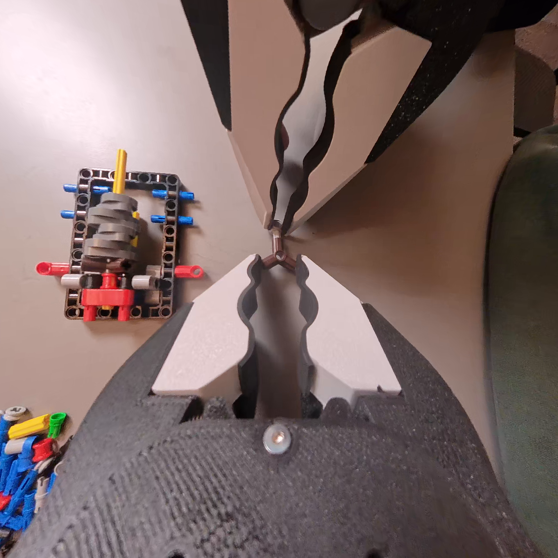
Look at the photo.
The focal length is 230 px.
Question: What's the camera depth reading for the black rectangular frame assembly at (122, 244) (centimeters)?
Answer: approx. 12.1 cm

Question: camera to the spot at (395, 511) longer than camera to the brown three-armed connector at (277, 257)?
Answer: no

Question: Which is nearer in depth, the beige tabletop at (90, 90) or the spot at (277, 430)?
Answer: the spot at (277, 430)

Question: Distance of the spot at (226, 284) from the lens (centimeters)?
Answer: approx. 10.5 cm

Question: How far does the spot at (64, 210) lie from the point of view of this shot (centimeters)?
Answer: approx. 13.4 cm

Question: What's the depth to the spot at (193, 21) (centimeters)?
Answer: approx. 7.1 cm

